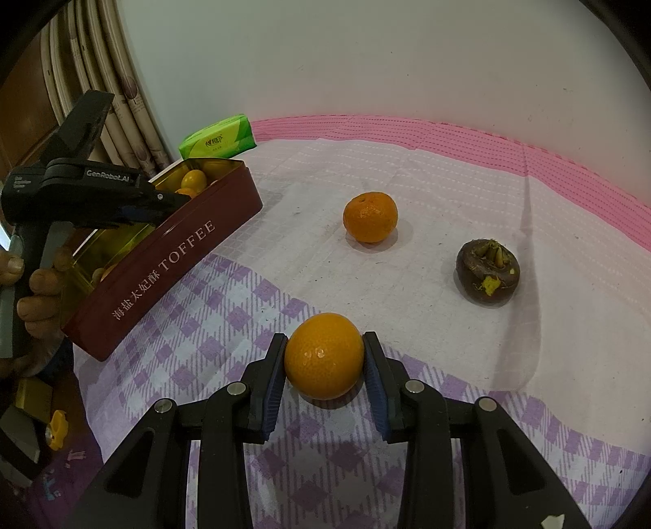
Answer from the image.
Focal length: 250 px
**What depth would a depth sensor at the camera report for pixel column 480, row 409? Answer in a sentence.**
Its depth is about 6.1 cm.

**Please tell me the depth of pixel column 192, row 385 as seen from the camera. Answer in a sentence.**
Its depth is about 12.4 cm.

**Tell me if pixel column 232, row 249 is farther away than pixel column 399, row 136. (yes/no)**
No.

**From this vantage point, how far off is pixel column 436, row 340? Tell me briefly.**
About 12.0 cm from the camera.

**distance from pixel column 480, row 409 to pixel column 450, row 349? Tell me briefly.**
5.6 cm

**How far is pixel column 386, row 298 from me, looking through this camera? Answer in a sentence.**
The camera is 14.3 cm from pixel column 386, row 298.

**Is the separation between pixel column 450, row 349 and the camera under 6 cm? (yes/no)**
No.

